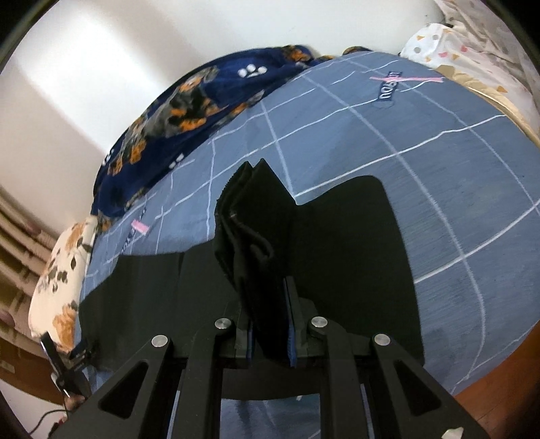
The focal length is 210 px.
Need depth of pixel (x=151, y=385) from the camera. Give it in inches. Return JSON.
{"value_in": 1.7}
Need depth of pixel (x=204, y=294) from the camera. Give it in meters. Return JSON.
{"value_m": 0.209}
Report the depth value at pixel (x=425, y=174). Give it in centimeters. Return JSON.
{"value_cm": 15.6}
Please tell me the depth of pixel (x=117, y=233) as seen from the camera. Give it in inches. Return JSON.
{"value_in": 19.8}
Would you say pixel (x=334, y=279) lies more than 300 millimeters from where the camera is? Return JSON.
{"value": false}
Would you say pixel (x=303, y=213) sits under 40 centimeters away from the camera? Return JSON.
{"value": true}
